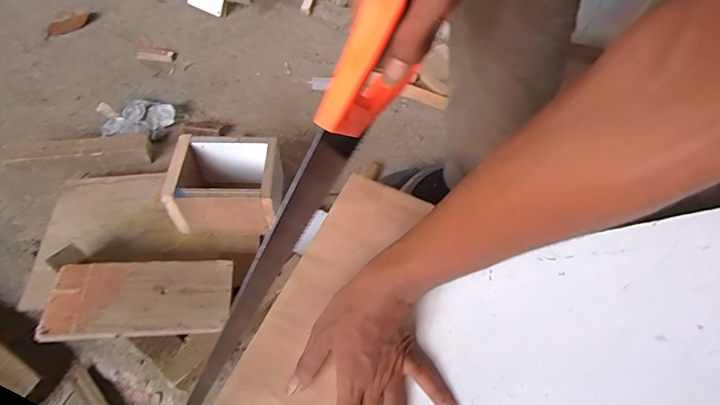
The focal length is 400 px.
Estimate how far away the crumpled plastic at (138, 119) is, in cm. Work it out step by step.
Endpoints: (104, 114), (175, 120)
True size ~ 15.2 cm
Apparent size = sqrt((175 - 104)**2 + (120 - 114)**2) = 71 px
Distance from the camera = focal length * true size / apparent size = 400 * 15.2 / 71 = 85.6 cm
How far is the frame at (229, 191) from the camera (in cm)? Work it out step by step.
Endpoints: (161, 187), (283, 186)
True size ~ 19.8 cm
Apparent size = sqrt((283 - 161)**2 + (187 - 186)**2) = 122 px
Distance from the camera = focal length * true size / apparent size = 400 * 19.8 / 122 = 64.9 cm
